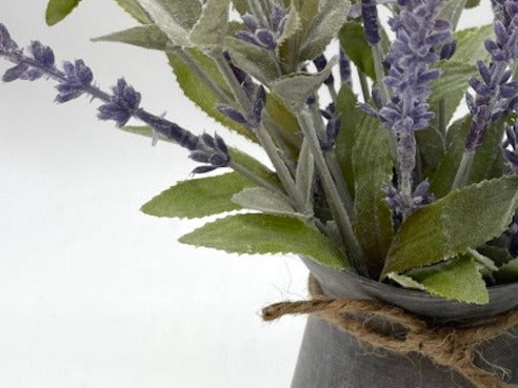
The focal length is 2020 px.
How far back from the lens is the green leaf located at (267, 238)? 0.477 m
How far back from the lens is the green stem located at (333, 196)? 0.477 m
How far back from the lens is the jute twine located at (430, 338)? 0.491 m
How far back from the lens is the spot at (459, 360)? 0.494 m
How far back from the lens is the spot at (293, 43)? 0.449 m
How far back from the lens is the spot at (392, 350)? 0.502 m
How far apart, point to point, are the green leaf located at (267, 238) and the jute twine located at (430, 338)? 0.048 m
